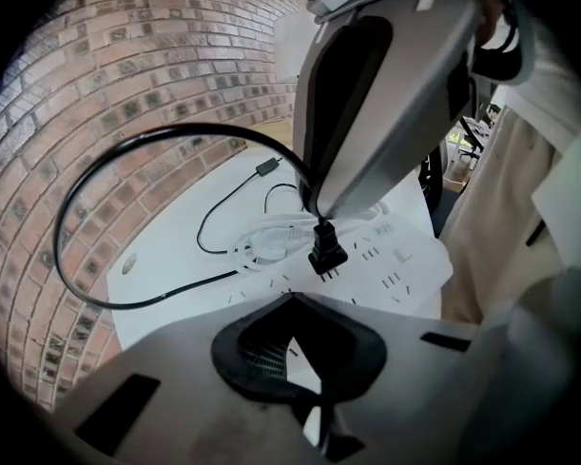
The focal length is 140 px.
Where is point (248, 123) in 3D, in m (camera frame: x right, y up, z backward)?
(-0.187, 0.480, -0.522)

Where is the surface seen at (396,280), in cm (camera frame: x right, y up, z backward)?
(8.6, -4.0, -9.9)

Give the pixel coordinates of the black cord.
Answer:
[192,128]

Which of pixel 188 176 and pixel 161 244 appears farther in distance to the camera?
pixel 188 176

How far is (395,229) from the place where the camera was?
128 mm

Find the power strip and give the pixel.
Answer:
[397,263]

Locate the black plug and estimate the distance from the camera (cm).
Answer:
[322, 246], 8.7 cm

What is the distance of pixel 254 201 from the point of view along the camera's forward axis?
270 millimetres

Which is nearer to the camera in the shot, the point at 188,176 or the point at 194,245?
the point at 194,245

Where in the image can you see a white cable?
(264,244)

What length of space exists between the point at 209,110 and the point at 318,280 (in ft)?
1.97

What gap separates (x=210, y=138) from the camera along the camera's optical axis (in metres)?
0.41

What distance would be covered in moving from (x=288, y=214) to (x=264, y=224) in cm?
2.8

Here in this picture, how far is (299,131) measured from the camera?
0.07 m

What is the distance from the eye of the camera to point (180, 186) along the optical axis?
0.37 metres

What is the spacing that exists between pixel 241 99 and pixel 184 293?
27.27 inches

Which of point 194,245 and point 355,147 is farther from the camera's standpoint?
point 194,245

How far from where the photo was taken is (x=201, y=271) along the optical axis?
0.603 ft

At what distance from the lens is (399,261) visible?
0.352 ft

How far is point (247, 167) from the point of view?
393 mm

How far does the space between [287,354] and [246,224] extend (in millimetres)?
186
